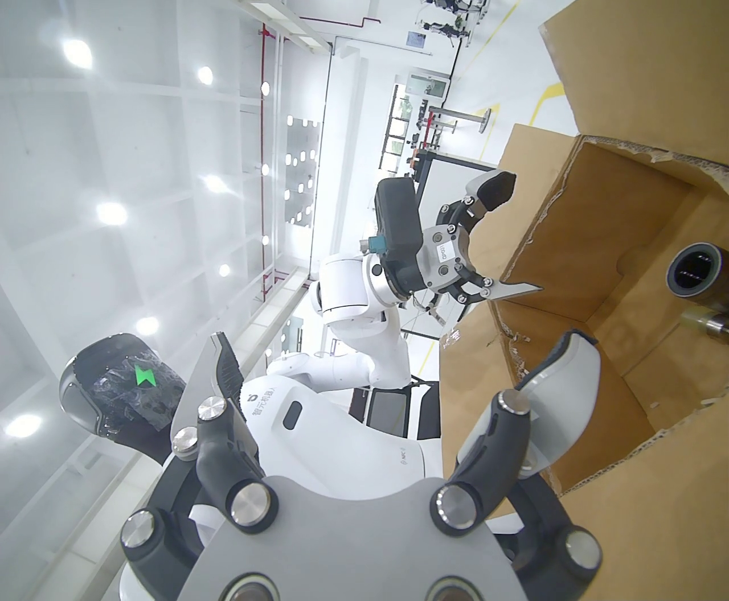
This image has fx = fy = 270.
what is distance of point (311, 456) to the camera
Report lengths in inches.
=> 18.1in
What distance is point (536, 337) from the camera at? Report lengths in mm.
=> 357mm
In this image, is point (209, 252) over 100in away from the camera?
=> Yes
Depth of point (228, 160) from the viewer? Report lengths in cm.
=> 433.8cm
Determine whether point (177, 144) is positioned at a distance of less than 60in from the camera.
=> No
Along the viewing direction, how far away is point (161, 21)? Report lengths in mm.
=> 2840mm
